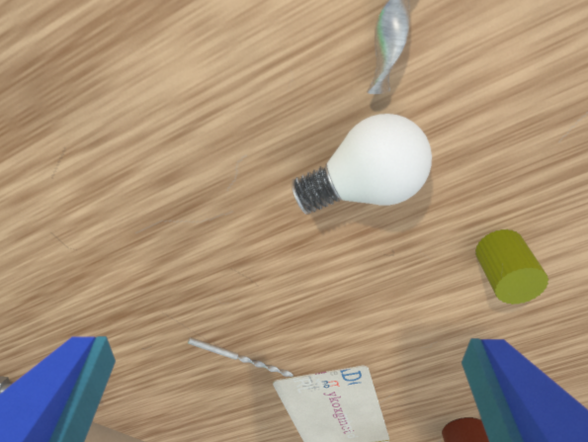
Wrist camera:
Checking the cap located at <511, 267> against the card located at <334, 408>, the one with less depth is the cap.
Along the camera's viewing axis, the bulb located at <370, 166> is 13 centimetres out.
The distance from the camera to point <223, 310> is 21 centimetres.
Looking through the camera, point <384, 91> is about 14 centimetres away.
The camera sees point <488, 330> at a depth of 22 centimetres.
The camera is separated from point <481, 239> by 18 centimetres.
